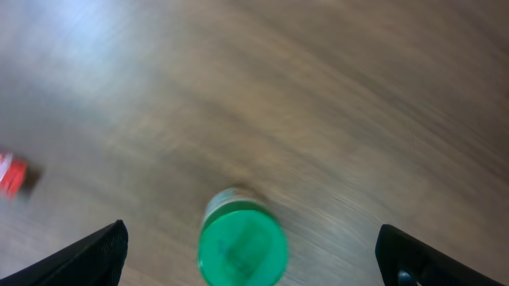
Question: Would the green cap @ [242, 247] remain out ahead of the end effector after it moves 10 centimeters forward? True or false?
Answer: False

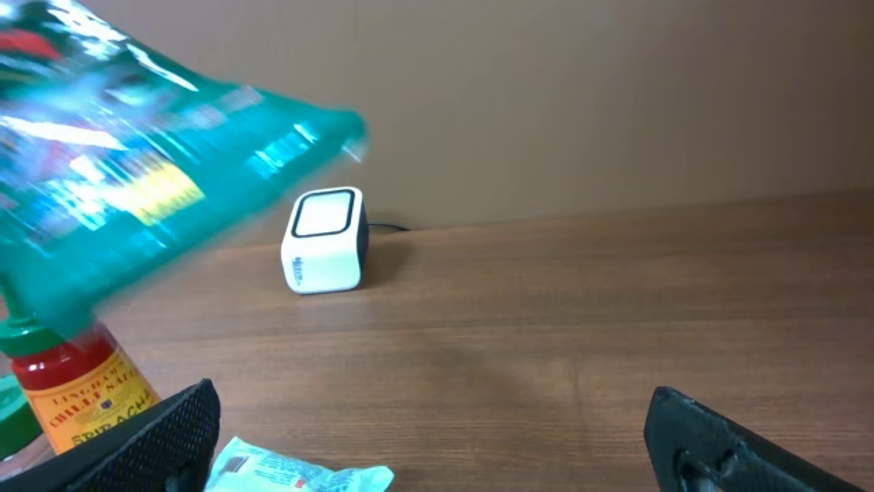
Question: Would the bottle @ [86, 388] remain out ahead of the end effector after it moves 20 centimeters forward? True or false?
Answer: False

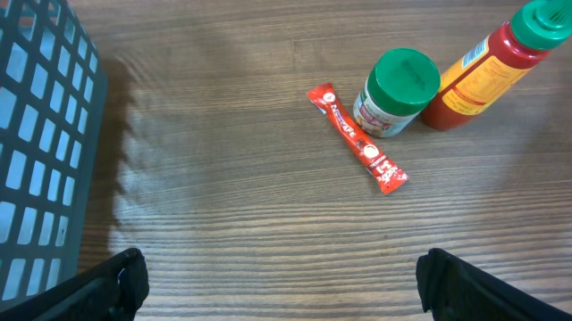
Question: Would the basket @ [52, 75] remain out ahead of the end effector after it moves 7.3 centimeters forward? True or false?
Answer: True

